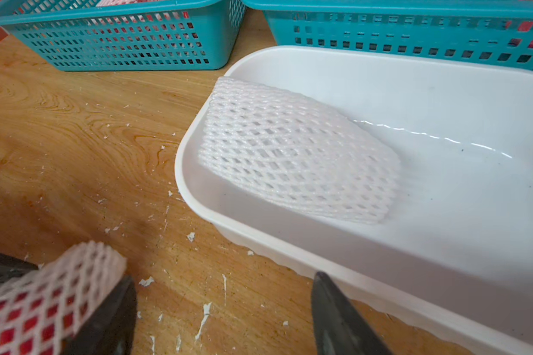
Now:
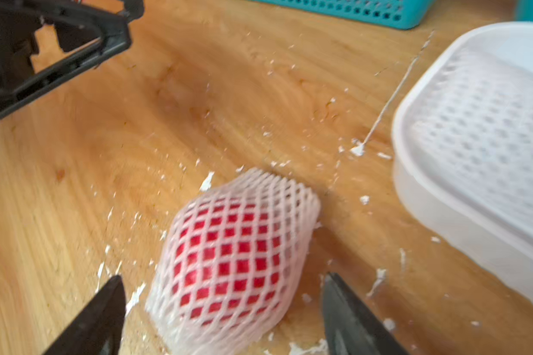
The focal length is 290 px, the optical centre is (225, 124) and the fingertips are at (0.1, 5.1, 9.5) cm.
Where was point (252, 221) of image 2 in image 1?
[39, 311]
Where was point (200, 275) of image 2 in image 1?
out of view
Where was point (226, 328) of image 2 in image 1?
out of view
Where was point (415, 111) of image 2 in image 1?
[197, 142]
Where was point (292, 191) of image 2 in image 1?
[86, 260]
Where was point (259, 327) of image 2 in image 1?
out of view
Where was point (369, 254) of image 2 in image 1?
[196, 292]
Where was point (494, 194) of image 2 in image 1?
[270, 195]
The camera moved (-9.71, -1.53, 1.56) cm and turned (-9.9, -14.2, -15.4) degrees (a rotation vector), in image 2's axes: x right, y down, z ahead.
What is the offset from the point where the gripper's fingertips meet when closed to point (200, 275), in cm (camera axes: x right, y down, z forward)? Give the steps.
Same point in image 1: out of view, so can't triangulate
Depth ≈ 15.6 cm
Right of the camera ≈ -1.3 cm
Down from the camera ≈ 7.6 cm
Offset = (right, down, depth) − fingertips = (-1.3, 7.6, 15.6) − (0.1, 5.1, 9.5) = (-1.4, 2.5, 6.1) cm
Would the fingertips close on that exact spot? no
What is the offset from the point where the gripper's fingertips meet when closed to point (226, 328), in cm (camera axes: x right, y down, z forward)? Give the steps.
Same point in image 1: out of view, so can't triangulate
Depth ≈ 15.4 cm
Right of the camera ≈ 0.1 cm
Down from the camera ≈ 10.2 cm
Offset = (right, down, depth) − fingertips = (0.1, 10.2, 15.4) − (0.1, 5.1, 9.5) = (0.0, 5.1, 5.9) cm
Would the fingertips close on that exact spot? no
